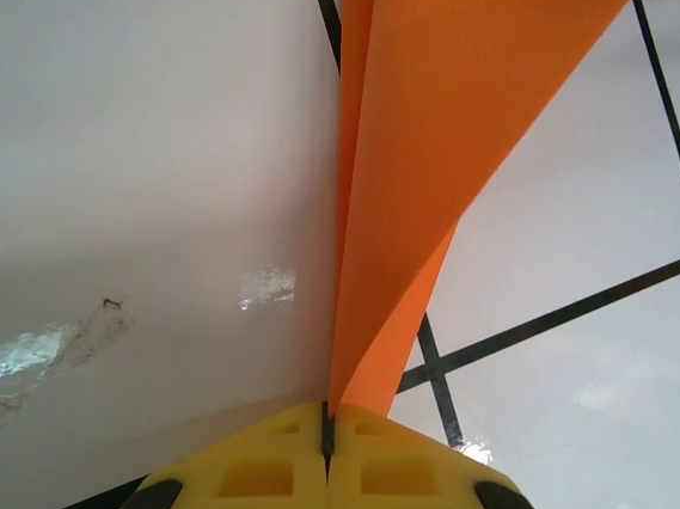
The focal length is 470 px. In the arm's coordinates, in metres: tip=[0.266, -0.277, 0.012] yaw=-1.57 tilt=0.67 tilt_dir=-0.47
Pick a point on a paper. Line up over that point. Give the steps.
Paper: pixel (443, 146)
Spot straight below the gripper: (320, 423)
Error right in the image ≈ 0.017 m
Error up in the image ≈ 0.054 m
Image right, in the arm's axes = (cos(yaw), sin(yaw)) = (cos(-1.57), sin(-1.57)) = (0.001, -1.000)
Image up, in the arm's axes = (-sin(yaw), cos(yaw)) = (1.000, 0.001)
Move = error right · image right + error up · image up = 0.017 · (0.001, -1.000) + 0.054 · (1.000, 0.001) = (0.054, -0.017) m
New position = tip + move = (0.266, -0.277) + (0.054, -0.017) = (0.320, -0.294) m
Length of the move = √(0.054² + (-0.017)²) = 0.057 m
Lined up before moving (within 0.02 m)? 0.057 ≥ 0.02, so no
